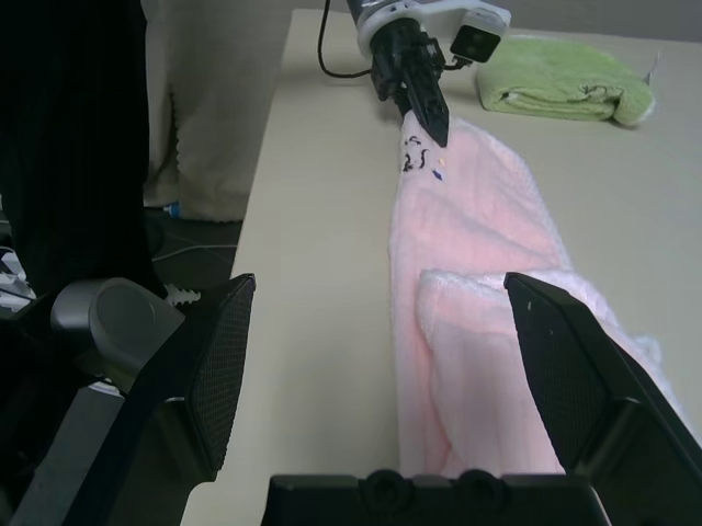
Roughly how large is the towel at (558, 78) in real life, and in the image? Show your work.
Physical size ~ 17.3 cm
Edge pixels: (479, 69), (650, 89)
Apparent size = sqrt((650 - 479)**2 + (89 - 69)**2) = 172 px
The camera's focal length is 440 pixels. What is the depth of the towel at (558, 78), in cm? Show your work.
Depth = focal length * physical size / apparent size = 440 * 17.3 / 172 = 44.3 cm
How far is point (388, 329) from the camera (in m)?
0.262
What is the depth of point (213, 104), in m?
1.321
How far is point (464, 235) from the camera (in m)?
0.288
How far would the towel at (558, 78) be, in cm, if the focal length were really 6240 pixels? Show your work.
Depth = focal length * physical size / apparent size = 6240 * 17.3 / 172 = 627.6 cm
